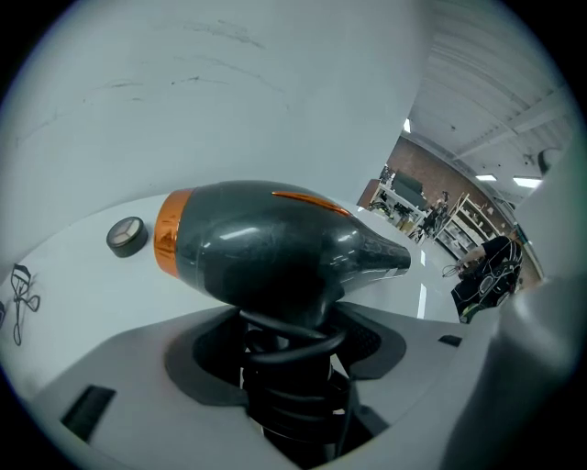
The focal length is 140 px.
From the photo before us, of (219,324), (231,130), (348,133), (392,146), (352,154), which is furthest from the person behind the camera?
(392,146)

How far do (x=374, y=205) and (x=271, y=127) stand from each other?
10.187 feet

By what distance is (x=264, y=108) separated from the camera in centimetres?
21.1

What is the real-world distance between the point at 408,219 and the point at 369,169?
2.447m

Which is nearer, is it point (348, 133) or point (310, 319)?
point (310, 319)

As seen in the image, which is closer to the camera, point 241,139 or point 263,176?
point 241,139

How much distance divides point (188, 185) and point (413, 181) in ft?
11.322

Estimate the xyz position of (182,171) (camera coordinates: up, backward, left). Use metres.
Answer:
(0.111, -0.189, 0.194)

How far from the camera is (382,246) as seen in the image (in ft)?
0.314

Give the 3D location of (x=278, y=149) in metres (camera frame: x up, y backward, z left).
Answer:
(0.207, -0.301, 0.037)

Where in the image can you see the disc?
(126, 236)

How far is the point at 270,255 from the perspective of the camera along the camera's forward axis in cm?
7.4

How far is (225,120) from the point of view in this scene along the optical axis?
0.184 metres

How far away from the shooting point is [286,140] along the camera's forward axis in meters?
0.300

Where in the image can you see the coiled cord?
(288, 353)

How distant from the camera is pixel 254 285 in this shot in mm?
78

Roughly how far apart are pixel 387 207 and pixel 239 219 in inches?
131.23

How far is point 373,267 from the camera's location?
9.5 centimetres

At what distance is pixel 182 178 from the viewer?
198 mm
